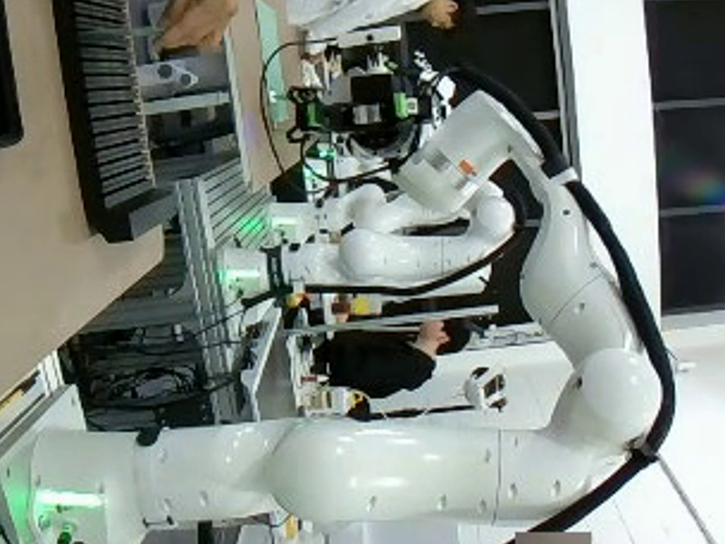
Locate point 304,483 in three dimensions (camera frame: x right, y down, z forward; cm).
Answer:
(-6.2, 22.4, 89.5)

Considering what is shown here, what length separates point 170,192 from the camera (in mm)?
1032

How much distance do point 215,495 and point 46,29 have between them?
0.53 metres

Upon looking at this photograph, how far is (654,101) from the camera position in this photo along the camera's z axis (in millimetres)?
4983

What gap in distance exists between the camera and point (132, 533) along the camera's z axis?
0.96 meters

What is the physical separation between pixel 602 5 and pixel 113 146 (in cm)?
453.5

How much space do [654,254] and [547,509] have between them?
179.56 inches

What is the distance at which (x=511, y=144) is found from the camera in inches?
43.64

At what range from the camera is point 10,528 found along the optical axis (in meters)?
0.84

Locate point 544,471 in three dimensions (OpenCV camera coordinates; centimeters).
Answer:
(21.0, 22.5, 95.1)

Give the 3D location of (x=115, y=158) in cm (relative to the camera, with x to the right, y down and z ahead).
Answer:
(-26.8, -12.7, 91.2)

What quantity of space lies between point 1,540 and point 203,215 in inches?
43.35

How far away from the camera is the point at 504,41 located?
5026mm

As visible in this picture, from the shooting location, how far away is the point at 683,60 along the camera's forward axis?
4.92m

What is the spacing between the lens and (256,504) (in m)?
0.93

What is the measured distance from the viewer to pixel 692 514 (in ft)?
11.13

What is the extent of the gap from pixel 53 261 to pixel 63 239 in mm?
37
